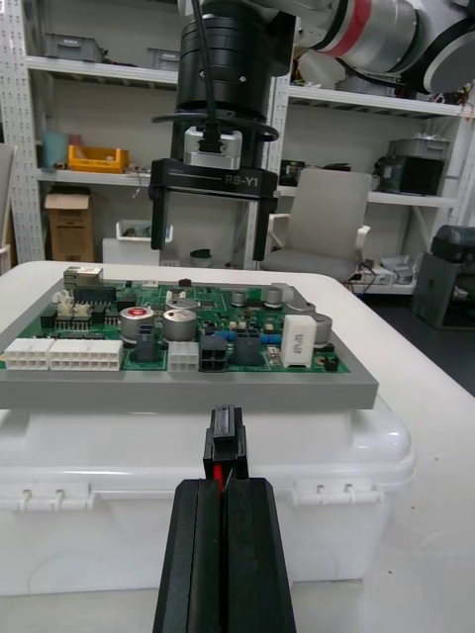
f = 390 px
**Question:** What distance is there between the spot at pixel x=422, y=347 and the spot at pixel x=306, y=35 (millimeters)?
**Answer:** Best guess: 2180 mm.

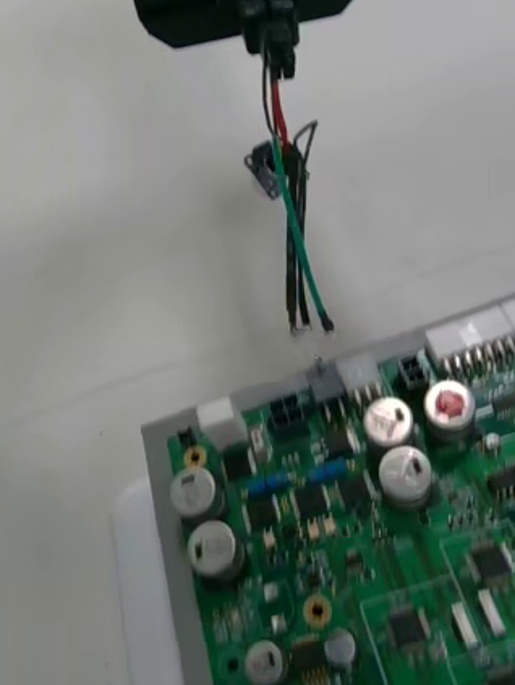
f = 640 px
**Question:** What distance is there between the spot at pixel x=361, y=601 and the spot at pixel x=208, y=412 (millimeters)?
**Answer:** Best guess: 84 mm.

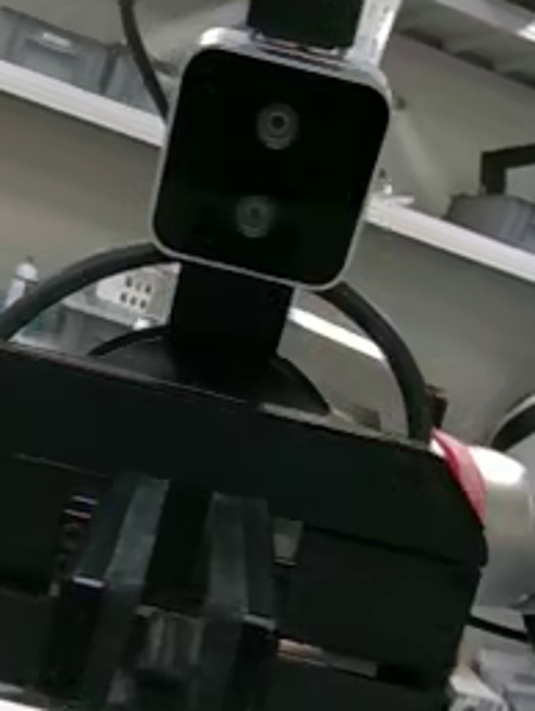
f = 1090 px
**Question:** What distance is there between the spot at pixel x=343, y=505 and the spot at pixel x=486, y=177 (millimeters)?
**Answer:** Best guess: 2969 mm.

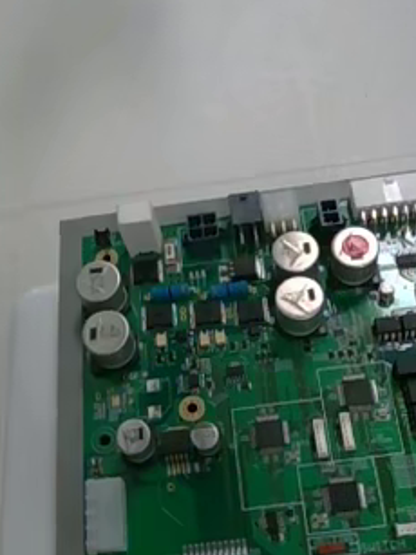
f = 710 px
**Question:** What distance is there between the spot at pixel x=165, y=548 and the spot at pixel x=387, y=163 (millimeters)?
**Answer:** Best guess: 323 mm.

